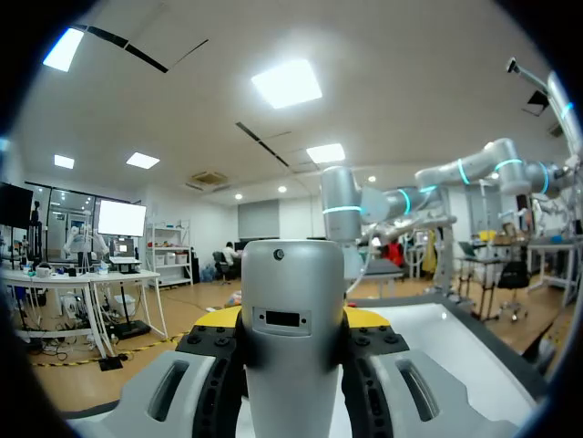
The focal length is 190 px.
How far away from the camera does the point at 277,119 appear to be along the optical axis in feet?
7.577

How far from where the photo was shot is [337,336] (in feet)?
0.254

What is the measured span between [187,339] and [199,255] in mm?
5545

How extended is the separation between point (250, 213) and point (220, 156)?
107.70 inches

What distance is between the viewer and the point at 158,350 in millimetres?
1187

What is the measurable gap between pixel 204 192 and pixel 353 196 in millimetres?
5318

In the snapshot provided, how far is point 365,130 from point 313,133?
31.59 inches

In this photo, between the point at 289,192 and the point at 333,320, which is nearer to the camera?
the point at 333,320

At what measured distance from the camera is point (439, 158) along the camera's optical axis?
3.079 m

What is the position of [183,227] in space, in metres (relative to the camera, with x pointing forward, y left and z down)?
(4.461, 2.953, 0.046)

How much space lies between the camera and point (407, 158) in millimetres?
3302

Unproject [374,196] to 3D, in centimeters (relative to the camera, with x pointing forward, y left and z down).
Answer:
(51.2, -22.3, -8.3)

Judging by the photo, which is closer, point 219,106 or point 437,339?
point 437,339

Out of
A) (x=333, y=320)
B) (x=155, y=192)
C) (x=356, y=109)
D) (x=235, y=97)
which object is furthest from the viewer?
(x=155, y=192)

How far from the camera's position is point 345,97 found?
1.861 meters

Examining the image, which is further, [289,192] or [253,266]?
[289,192]

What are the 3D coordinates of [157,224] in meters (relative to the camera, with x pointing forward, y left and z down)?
(3.799, 3.363, -0.046)

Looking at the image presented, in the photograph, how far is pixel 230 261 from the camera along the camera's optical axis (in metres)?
5.283

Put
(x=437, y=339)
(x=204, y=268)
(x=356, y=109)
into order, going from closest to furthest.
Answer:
(x=437, y=339) → (x=356, y=109) → (x=204, y=268)

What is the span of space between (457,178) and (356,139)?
8.653 ft

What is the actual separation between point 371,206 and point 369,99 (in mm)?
2113

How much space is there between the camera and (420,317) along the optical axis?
47.1 centimetres

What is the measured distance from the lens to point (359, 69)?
1.399 m
